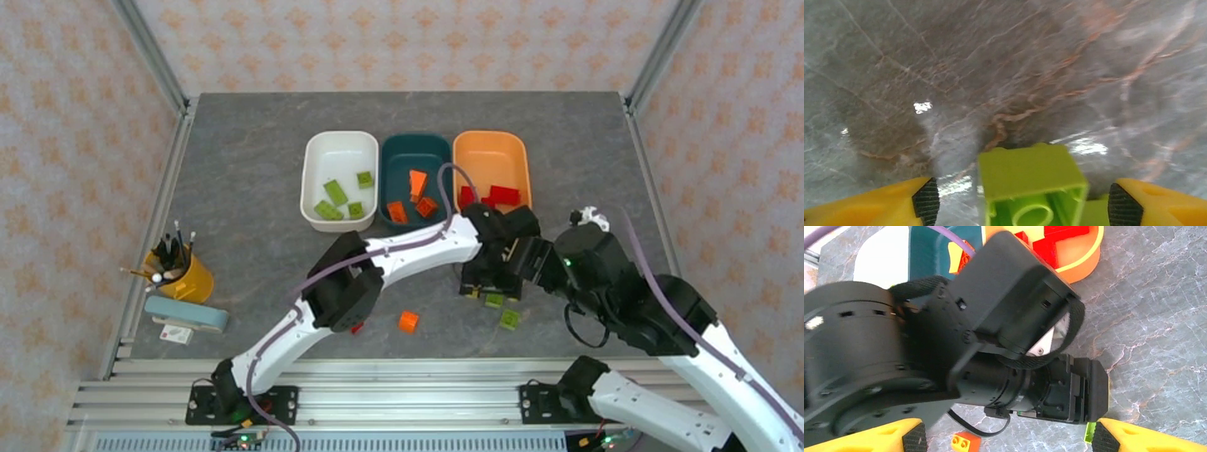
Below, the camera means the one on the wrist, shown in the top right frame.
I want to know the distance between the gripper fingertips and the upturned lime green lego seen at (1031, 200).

Approximately 0.6 cm.

